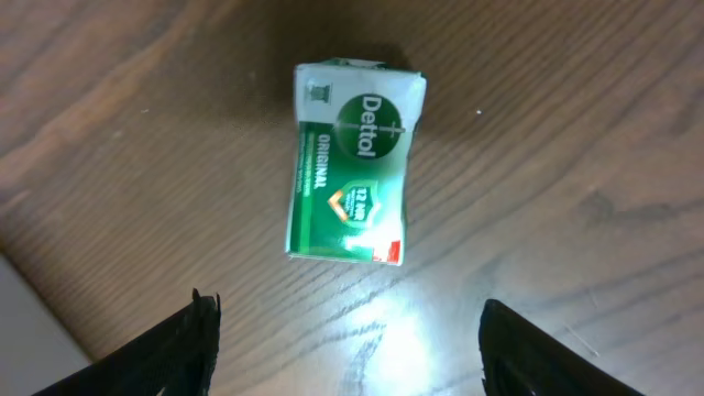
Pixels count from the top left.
Q1. What horizontal-and-vertical displacement aligns the gripper with the green packet at <360, 97>, in millimetres?
A1. Right 4mm, then up 47mm.

Q2. Please estimate how far the green packet at <360, 97> lies ahead of the gripper tips along its pointing axis. Answer in millimetres.
A2. About 81mm.

